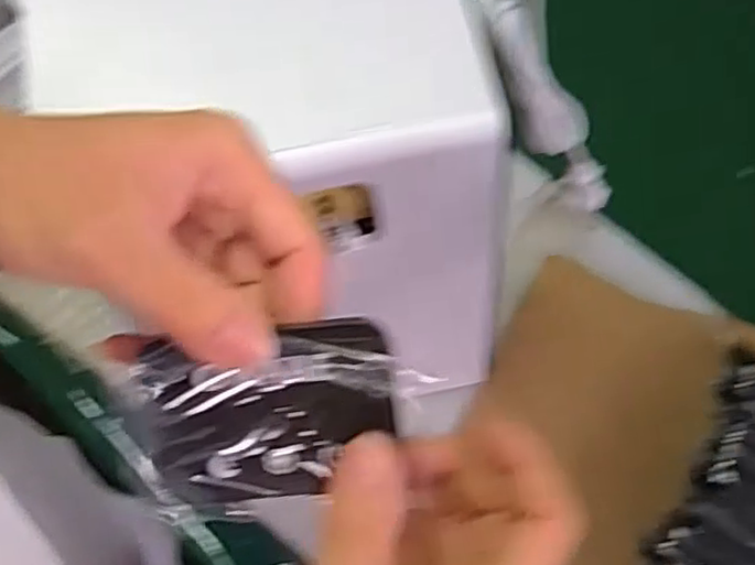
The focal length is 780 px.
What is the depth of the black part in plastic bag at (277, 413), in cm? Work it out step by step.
Endpoints: (122, 411), (398, 379)
Real size ≈ 9.3 cm
Size in the image = √((398 − 122)² + (411 − 379)²) = 278 px
Depth = focal length × real size / size in the image = 780 × 9.3 / 278 = 26.1 cm
